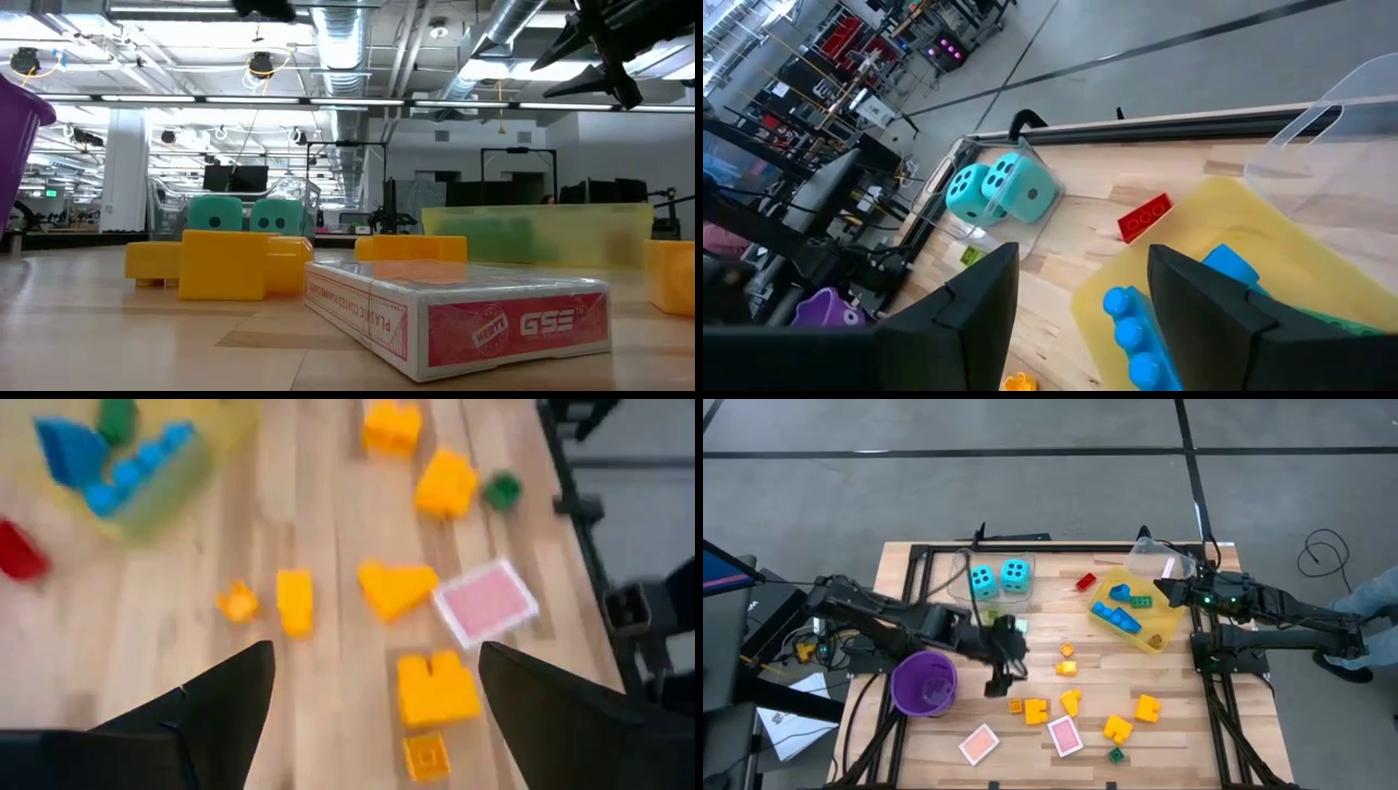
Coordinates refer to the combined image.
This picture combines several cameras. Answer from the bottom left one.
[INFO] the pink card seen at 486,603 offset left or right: right: 5 in
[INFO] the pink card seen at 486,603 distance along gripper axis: 9 in
